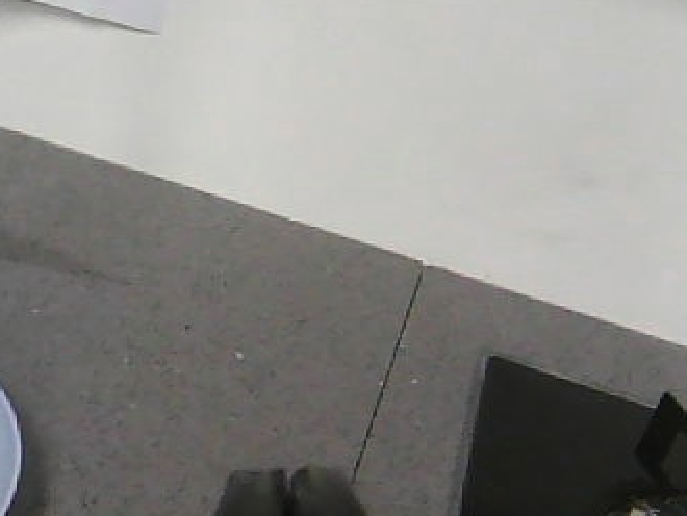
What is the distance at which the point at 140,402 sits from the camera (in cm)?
56.5

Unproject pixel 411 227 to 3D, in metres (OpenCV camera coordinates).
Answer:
(0.052, -0.022, 0.764)

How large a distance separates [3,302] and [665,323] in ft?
1.510

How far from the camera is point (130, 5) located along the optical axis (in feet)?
2.386

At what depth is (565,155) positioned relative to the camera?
0.713m

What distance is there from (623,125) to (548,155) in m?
0.052

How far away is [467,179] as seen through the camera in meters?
0.736

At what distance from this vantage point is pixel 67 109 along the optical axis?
0.782 meters

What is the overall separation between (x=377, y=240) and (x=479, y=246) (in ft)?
0.248

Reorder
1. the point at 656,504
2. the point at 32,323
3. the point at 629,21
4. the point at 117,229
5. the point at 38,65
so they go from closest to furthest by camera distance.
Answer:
the point at 656,504, the point at 32,323, the point at 629,21, the point at 117,229, the point at 38,65

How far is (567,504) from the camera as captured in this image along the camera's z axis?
56.8 cm

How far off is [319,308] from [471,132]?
16.4 cm

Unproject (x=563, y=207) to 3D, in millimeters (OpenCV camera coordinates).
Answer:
(155, -35, 731)

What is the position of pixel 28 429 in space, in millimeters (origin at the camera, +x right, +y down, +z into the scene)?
(-163, 90, 525)

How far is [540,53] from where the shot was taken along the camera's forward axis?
686 mm

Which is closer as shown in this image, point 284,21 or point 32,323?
point 32,323

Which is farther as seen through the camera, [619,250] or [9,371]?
[619,250]

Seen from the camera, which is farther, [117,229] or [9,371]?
[117,229]

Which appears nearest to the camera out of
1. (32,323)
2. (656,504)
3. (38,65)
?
(656,504)

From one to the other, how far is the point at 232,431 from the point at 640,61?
13.95 inches

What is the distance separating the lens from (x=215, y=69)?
0.741 metres

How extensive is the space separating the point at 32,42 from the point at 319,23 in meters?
0.222

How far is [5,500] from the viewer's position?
0.442 metres
